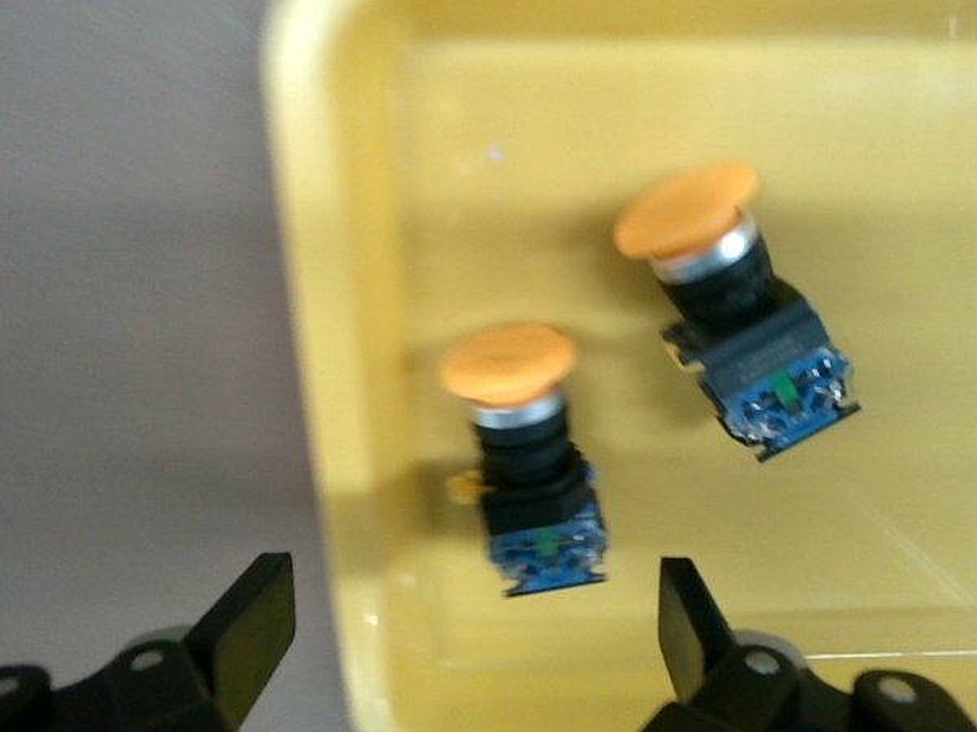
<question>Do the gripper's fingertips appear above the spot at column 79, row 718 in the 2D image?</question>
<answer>yes</answer>
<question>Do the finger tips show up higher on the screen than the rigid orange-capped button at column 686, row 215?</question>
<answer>no</answer>
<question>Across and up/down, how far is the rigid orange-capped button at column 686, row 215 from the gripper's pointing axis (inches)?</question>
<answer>right: 2.0; up: 3.6</answer>
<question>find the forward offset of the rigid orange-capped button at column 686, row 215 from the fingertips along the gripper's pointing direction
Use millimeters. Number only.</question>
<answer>6</answer>
